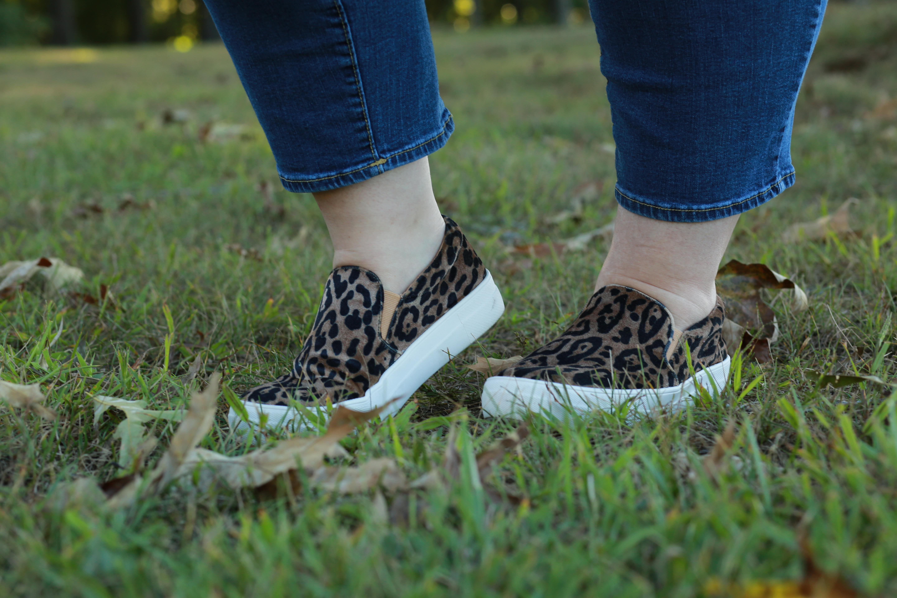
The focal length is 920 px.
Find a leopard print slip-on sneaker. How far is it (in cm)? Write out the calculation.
Location: (384, 335)
Edge pixels: (233, 427), (489, 273)
Span in pixels = √((489 − 233)² + (427 − 273)²) = 299 px
True span ≈ 24.8 cm
Depth = focal length × true span / span in pixels = 920 × 24.8 / 299 = 76.3 cm
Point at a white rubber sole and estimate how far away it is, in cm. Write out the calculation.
Location: (408, 364)
Edge pixels: (239, 431), (502, 307)
Span in pixels = √((502 − 239)² + (431 − 307)²) = 291 px
True span ≈ 25.2 cm
Depth = focal length × true span / span in pixels = 920 × 25.2 / 291 = 79.7 cm
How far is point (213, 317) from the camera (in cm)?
95.9
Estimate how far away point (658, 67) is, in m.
0.686
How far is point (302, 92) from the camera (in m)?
0.700
